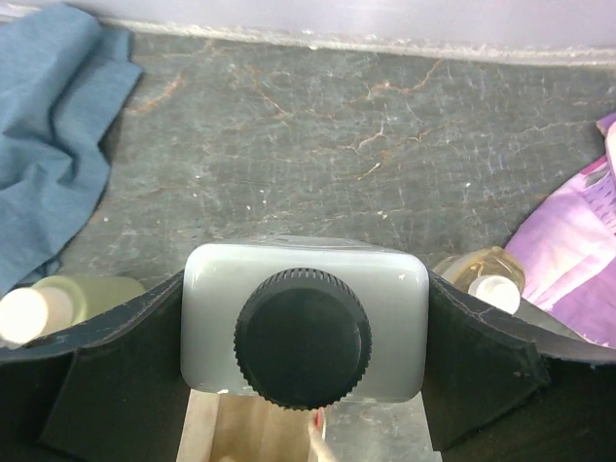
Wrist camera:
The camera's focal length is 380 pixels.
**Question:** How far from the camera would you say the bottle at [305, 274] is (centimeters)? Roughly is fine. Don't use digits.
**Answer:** ten centimetres

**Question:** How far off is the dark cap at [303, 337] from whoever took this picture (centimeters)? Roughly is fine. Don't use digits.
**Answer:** nine centimetres

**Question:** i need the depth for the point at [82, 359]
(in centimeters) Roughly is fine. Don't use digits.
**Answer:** seven centimetres

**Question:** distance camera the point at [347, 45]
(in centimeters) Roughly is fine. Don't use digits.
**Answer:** forty-nine centimetres

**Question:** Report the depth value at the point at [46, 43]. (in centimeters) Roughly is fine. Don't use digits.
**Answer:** forty-seven centimetres

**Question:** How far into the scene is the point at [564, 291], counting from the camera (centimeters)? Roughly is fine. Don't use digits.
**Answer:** forty-one centimetres

